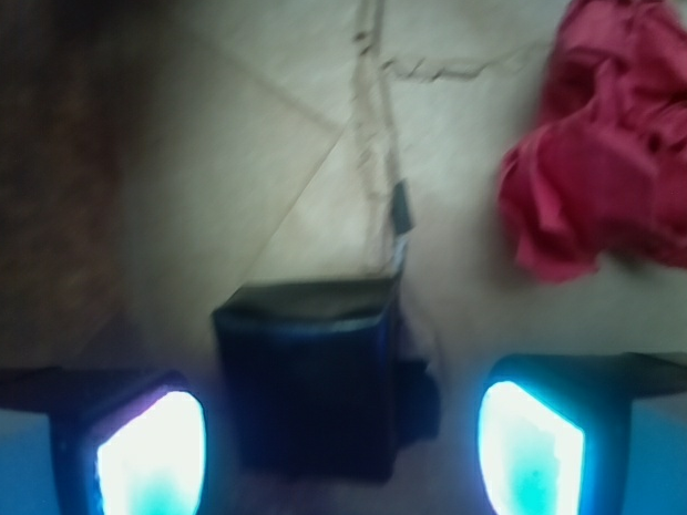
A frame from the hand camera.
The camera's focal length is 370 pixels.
> Please estimate how far the spot at column 469, row 203 lies from the spot at column 410, row 479.
[A] 6.2 centimeters [B] 12.4 centimeters [C] 17.6 centimeters [D] 8.8 centimeters
D
> Is the spot at column 263, row 172 more distant from the camera than 30 centimeters?
[A] Yes [B] No
B
> In this picture, how far from the camera is the spot at column 51, row 74?
[A] 19.9 centimeters [B] 10.6 centimeters
B
> How far is the spot at column 410, row 479 from where the picture was taken?
[A] 11.4 centimeters [B] 6.3 centimeters [C] 3.5 centimeters
A
